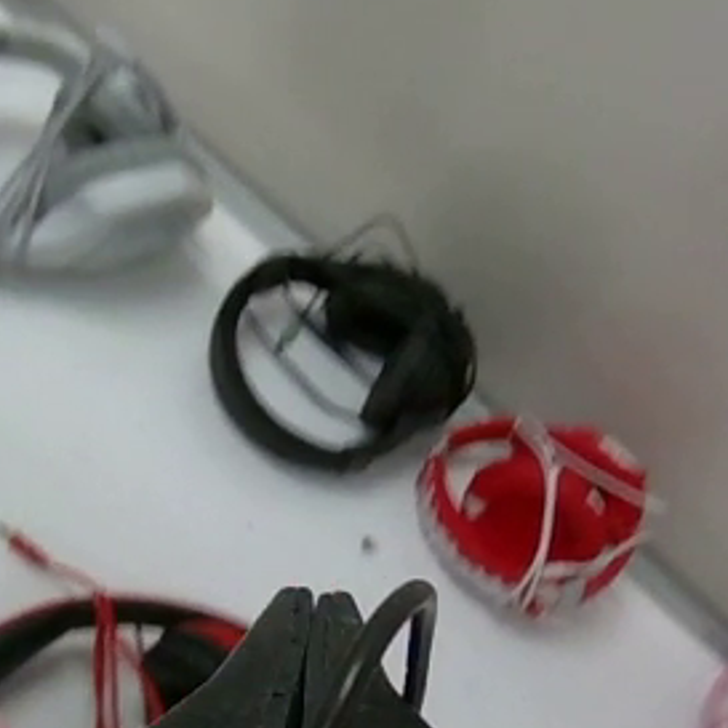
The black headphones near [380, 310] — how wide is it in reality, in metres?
0.175 metres.
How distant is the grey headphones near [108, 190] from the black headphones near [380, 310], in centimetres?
19.5 centimetres.
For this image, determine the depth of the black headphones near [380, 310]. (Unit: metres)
0.713 metres.
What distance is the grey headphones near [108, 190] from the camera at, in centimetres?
62.9 centimetres.
